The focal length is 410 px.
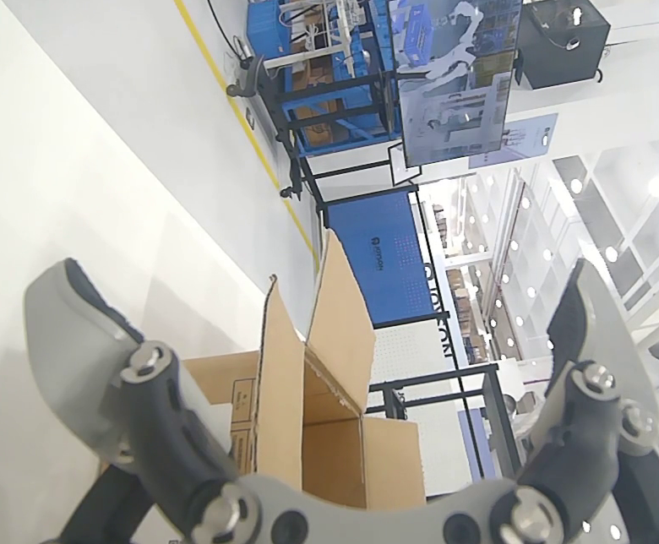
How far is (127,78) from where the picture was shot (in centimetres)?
153.1

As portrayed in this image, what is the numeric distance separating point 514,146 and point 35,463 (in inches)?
159.01

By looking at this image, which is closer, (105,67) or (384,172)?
(105,67)

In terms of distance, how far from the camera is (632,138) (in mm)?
3488

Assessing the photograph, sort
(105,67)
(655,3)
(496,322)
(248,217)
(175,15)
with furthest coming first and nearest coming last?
(496,322) → (655,3) → (248,217) → (175,15) → (105,67)

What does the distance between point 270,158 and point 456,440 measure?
8.405ft

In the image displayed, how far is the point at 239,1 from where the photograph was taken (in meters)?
2.89

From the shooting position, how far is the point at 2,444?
23.0cm

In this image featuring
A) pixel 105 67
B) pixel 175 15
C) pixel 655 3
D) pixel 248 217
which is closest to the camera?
pixel 105 67

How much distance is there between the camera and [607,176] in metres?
4.49

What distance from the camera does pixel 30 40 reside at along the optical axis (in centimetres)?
29.8

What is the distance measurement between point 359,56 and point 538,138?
1818mm

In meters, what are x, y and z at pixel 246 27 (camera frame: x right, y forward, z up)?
(-0.631, 2.976, 1.832)

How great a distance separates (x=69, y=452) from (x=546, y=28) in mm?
3970

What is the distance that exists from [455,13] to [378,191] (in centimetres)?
206.1

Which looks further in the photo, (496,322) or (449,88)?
(496,322)

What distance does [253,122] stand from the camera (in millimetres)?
2782

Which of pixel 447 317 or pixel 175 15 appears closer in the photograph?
pixel 175 15

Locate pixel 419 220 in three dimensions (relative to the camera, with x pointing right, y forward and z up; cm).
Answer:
(91.6, 405.2, 52.0)

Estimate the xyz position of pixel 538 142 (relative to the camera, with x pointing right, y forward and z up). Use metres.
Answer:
(1.962, 3.535, 1.218)

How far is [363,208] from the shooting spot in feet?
13.99

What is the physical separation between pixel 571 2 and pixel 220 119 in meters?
3.22

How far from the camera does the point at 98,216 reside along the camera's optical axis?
0.35 m
